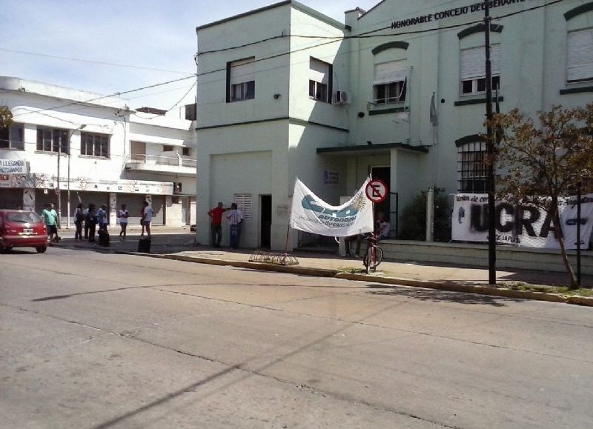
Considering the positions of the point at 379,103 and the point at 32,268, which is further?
the point at 379,103

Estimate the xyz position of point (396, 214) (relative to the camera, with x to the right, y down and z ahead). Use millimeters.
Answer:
(3662, 0, 20141)

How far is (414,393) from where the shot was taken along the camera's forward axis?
17.3 feet

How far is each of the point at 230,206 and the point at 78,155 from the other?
810 inches

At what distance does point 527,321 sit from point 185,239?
20.6m

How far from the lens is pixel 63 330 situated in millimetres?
7570

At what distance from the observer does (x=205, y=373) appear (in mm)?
5758

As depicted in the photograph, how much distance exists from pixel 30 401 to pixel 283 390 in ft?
7.55

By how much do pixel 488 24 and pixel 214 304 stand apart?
29.2 feet

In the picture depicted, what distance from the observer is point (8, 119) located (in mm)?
26250

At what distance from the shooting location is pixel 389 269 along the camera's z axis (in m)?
15.5

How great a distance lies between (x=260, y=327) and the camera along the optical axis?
25.9 feet

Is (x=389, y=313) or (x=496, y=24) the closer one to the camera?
(x=389, y=313)

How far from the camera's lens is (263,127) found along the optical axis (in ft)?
70.0

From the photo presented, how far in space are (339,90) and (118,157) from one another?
24056 mm

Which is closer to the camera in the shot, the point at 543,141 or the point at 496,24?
the point at 543,141

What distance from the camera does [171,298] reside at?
10.2m

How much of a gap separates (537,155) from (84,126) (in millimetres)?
33020

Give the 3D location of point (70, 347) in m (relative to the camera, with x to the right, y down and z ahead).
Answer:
(-2.75, 1.62, 6.73)

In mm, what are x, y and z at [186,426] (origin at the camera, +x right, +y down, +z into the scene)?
(-885, 1705, 4441)

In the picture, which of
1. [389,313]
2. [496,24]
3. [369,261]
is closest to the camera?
[389,313]

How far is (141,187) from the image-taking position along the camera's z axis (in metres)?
41.9

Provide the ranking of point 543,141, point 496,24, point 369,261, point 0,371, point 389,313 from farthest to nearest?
point 496,24, point 369,261, point 543,141, point 389,313, point 0,371
